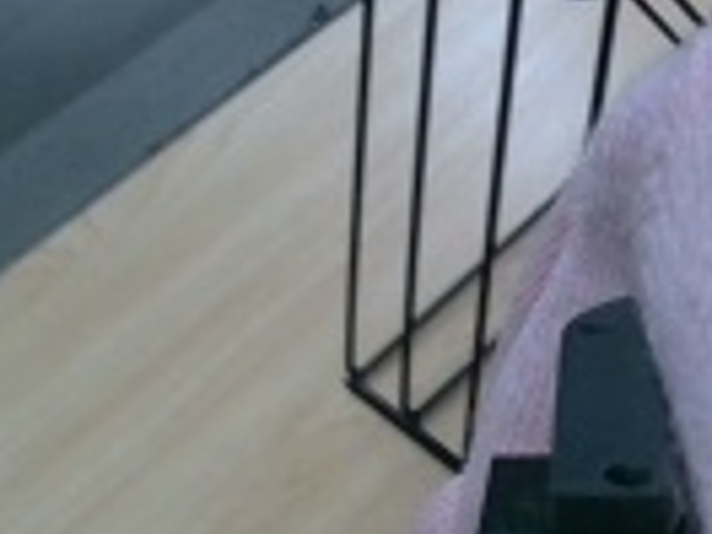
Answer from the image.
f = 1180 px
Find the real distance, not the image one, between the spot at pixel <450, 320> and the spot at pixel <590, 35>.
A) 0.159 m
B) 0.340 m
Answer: A)
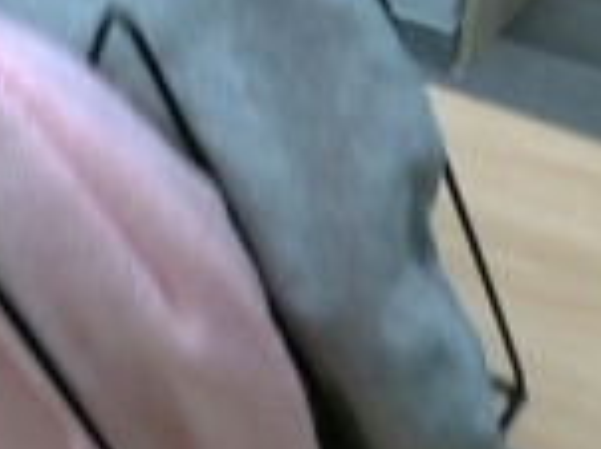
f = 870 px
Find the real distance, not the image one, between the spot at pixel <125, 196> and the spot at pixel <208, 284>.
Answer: 0.024 m.
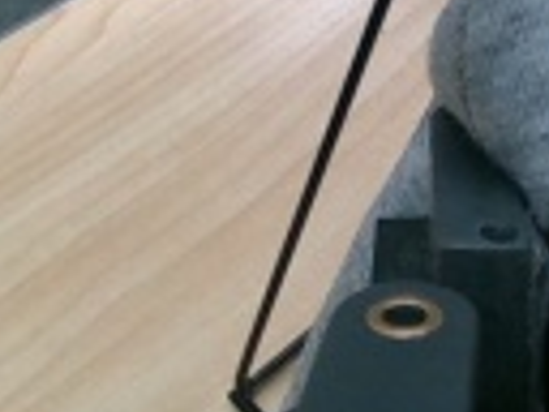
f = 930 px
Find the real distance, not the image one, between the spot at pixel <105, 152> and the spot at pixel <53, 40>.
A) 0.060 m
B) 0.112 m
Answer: A)
